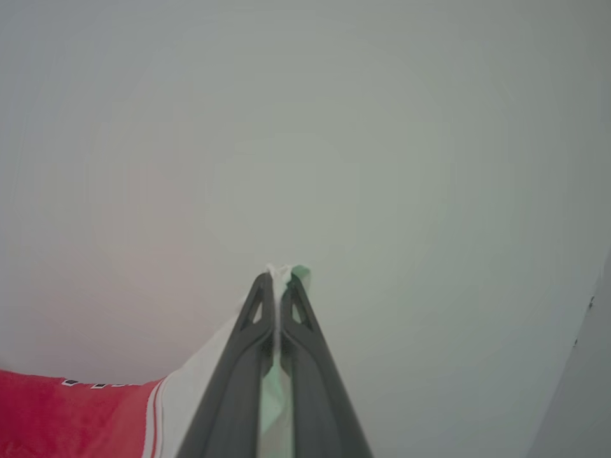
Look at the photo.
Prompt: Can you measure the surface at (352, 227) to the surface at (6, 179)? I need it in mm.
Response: 274 millimetres

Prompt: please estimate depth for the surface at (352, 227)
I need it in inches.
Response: 8.2 inches

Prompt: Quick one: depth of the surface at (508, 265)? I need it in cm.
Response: 23.4 centimetres

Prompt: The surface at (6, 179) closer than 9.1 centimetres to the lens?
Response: no

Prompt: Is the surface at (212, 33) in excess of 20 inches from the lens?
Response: no

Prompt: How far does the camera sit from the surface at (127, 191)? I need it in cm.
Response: 21.8 centimetres

